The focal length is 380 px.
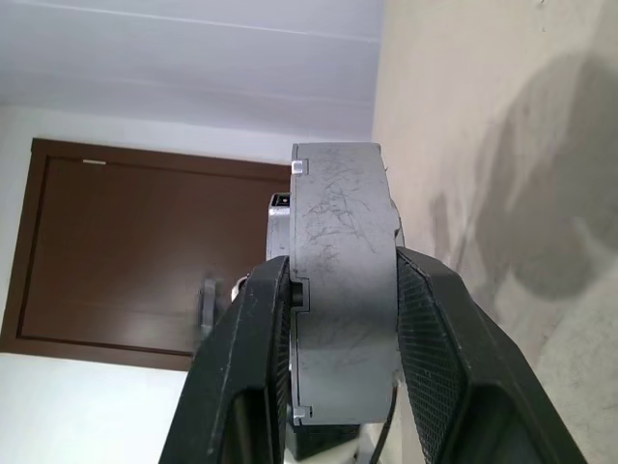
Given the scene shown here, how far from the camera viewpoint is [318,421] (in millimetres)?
105

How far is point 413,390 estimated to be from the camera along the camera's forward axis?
0.265 feet

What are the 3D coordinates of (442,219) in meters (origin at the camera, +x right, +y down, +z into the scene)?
(0.107, -0.009, 0.291)

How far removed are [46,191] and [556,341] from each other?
4.274ft

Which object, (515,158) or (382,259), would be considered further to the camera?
(515,158)

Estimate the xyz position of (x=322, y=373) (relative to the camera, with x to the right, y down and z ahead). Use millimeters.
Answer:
(5, 37, 98)

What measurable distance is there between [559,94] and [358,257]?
0.133 metres

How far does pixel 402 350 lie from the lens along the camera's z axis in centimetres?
9.0

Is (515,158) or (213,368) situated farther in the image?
(515,158)

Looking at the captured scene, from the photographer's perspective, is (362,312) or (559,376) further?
(559,376)

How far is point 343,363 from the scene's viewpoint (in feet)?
0.318

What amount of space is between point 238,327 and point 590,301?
127 mm

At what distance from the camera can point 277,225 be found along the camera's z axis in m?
0.122

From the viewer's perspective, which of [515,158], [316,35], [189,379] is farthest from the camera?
[316,35]

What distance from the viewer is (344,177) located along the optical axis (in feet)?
0.354

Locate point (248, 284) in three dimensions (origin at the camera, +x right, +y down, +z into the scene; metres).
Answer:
(-0.011, 0.011, 0.078)

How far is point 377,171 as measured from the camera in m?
0.109

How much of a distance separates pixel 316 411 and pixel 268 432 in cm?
4.4

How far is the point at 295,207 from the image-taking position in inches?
3.92

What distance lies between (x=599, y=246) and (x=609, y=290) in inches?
0.63

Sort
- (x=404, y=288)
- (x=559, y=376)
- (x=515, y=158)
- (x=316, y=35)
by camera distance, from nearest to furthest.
(x=404, y=288), (x=559, y=376), (x=515, y=158), (x=316, y=35)

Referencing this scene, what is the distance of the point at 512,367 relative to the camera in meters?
0.061
